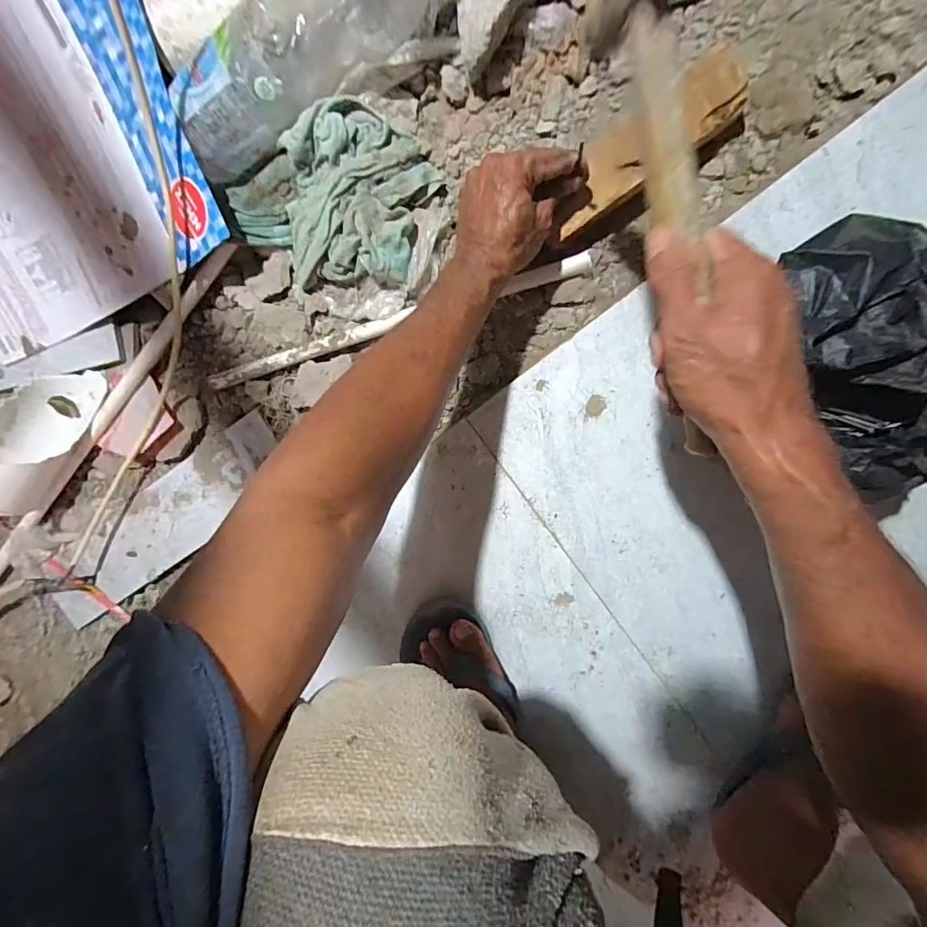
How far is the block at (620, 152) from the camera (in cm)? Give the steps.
Edge pixels: (557, 234), (748, 95)
Physical span ~ 21.9 cm
Span in pixels = sqrt((748 - 557)**2 + (234 - 95)**2) = 236 px
Focal length ~ 460 px
Distance from the camera = focal length * physical span / span in pixels = 460 * 21.9 / 236 = 42.7 cm
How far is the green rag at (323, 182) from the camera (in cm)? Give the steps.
Edge pixels: (280, 136), (413, 266)
Physical span ~ 19.2 cm
Span in pixels = sqrt((413 - 280)**2 + (266 - 136)**2) = 186 px
Distance from the camera = focal length * physical span / span in pixels = 460 * 19.2 / 186 = 47.5 cm
